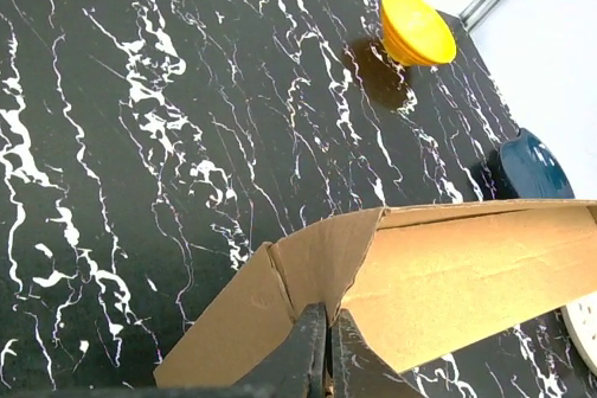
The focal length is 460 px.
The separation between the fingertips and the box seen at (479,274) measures 107 mm.
